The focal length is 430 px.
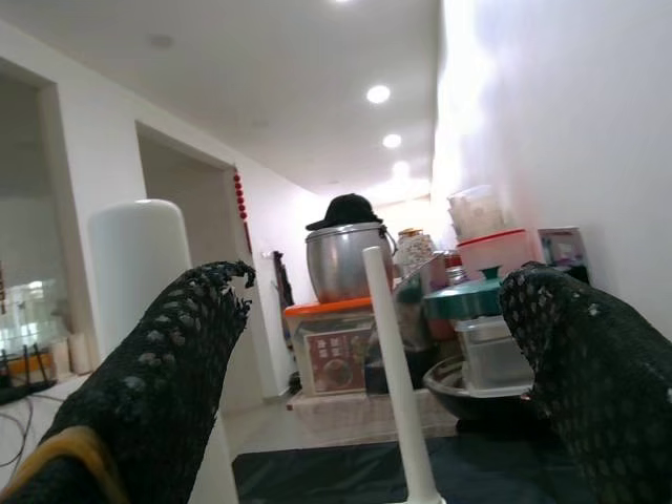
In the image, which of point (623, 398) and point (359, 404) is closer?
point (623, 398)

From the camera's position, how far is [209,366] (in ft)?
0.236

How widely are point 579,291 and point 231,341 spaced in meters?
0.070

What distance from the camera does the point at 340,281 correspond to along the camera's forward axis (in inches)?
49.97

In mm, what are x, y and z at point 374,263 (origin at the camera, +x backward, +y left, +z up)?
(-575, -48, -23)

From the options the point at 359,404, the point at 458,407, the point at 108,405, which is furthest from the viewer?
the point at 359,404

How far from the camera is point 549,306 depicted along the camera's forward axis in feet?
0.267

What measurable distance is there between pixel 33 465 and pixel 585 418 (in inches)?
3.23

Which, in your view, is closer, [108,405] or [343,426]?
[108,405]

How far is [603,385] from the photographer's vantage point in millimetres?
66

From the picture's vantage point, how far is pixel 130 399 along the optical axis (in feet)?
0.194

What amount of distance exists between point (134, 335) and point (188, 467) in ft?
0.074

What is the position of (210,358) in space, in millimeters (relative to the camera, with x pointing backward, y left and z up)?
(-73, 22, -19)

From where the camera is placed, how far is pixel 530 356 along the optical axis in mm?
90

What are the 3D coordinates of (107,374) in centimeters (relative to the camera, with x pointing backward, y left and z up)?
(-6.1, 3.4, -1.9)

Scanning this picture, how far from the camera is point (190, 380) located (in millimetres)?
66

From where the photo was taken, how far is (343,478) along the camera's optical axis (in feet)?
2.469

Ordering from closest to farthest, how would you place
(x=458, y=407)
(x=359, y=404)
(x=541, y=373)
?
(x=541, y=373)
(x=458, y=407)
(x=359, y=404)

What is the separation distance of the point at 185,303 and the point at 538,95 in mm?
1003

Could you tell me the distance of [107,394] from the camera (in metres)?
0.058

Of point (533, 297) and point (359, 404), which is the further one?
point (359, 404)

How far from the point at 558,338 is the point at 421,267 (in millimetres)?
1172

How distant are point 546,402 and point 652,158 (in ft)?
1.981
